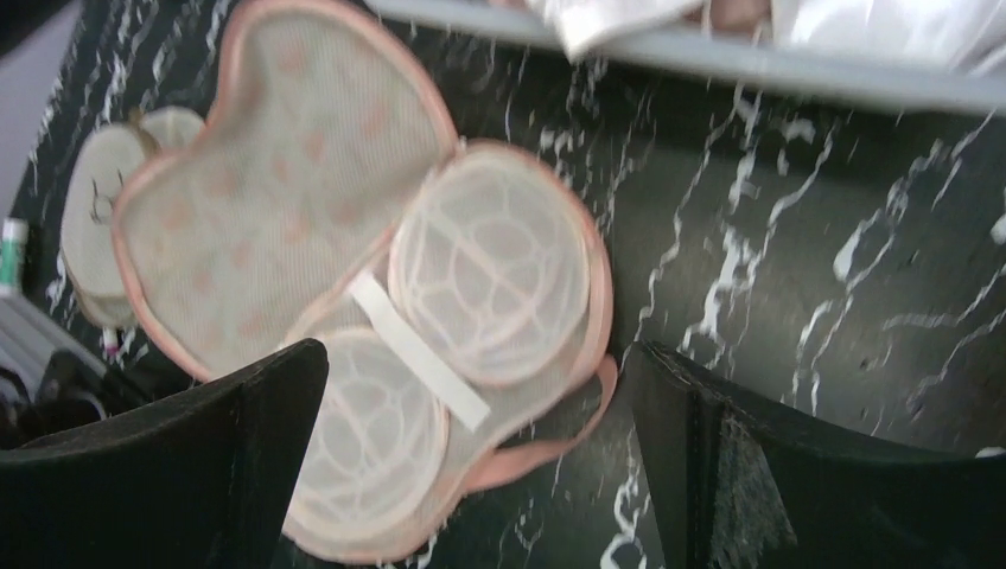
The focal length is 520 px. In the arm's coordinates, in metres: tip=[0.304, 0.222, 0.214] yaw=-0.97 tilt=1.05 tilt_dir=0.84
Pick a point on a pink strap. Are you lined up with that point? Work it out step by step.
Pink strap: pixel (511, 461)
Spot straight below the gripper: (589, 351)
Offset right in the picture ≈ -0.062 m
Offset up in the picture ≈ -0.071 m
Picture right, in the arm's axes = (cos(yaw), sin(yaw)) = (cos(-0.97), sin(-0.97)) = (0.565, -0.825)
Picture up, in the arm's axes = (-sin(yaw), cos(yaw)) = (0.825, 0.565)
Move = offset right × picture right + offset up × picture up = -0.062 × (0.565, -0.825) + (-0.071) × (0.825, 0.565) = (-0.094, 0.011) m
Goal = tip + move = (0.304, 0.222) + (-0.094, 0.011) = (0.210, 0.233) m
Length of the move = √((-0.094)² + 0.011²) = 0.095 m
Lined up (within 0.02 m)? 0.095 ≥ 0.02, so no
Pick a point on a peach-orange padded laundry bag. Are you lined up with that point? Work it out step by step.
Peach-orange padded laundry bag: pixel (379, 237)
Spot straight below the gripper: (589, 351)
Offset right in the picture ≈ -0.158 m
Offset up in the picture ≈ 0.086 m
Picture right, in the arm's axes = (cos(yaw), sin(yaw)) = (cos(-0.97), sin(-0.97)) = (0.565, -0.825)
Picture up, in the arm's axes = (-sin(yaw), cos(yaw)) = (0.825, 0.565)
Move = offset right × picture right + offset up × picture up = -0.158 × (0.565, -0.825) + 0.086 × (0.825, 0.565) = (-0.018, 0.179) m
Goal = tip + move = (0.304, 0.222) + (-0.018, 0.179) = (0.286, 0.401) m
Length of the move = √((-0.018)² + 0.179²) = 0.180 m
Lined up (within 0.02 m)? 0.180 ≥ 0.02, so no
